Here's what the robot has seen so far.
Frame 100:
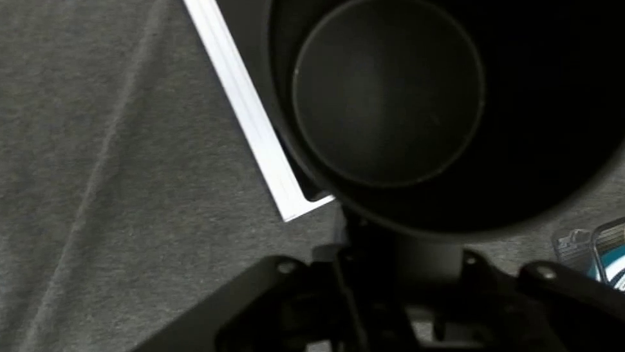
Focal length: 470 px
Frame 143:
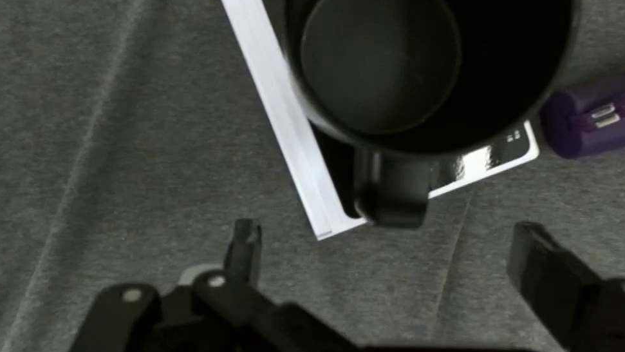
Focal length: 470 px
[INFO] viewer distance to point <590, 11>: 266 mm
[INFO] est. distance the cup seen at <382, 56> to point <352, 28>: 20 mm
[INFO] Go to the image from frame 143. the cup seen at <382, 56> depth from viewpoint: 231 mm
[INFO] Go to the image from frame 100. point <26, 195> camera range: 318 mm
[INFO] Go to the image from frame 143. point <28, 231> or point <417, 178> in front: point <417, 178>
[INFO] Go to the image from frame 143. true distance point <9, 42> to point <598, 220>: 340 mm
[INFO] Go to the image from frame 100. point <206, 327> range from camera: 96 mm
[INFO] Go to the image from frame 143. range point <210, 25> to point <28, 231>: 152 mm
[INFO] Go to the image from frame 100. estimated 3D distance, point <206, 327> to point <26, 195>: 283 mm
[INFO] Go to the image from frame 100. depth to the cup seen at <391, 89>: 168 mm
